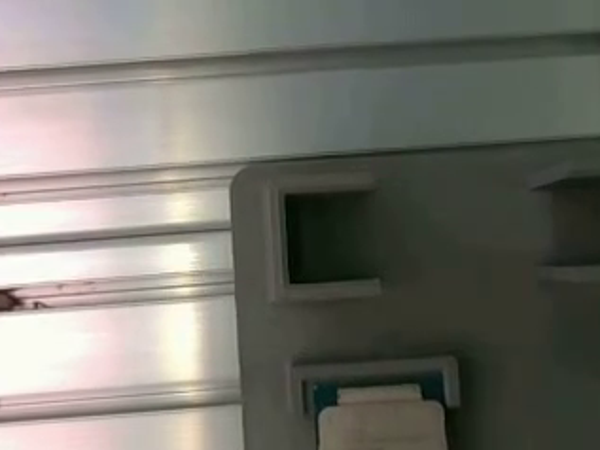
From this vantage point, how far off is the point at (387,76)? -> about 275 millimetres
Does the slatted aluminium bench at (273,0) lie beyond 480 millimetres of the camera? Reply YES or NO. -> NO
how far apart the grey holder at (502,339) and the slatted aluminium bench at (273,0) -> about 149 millimetres
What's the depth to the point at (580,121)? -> about 276 millimetres
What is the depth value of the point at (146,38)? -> about 275 millimetres
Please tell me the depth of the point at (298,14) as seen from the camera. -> about 276 millimetres
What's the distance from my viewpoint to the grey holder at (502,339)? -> about 267 millimetres
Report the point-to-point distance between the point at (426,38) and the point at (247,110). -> about 72 millimetres
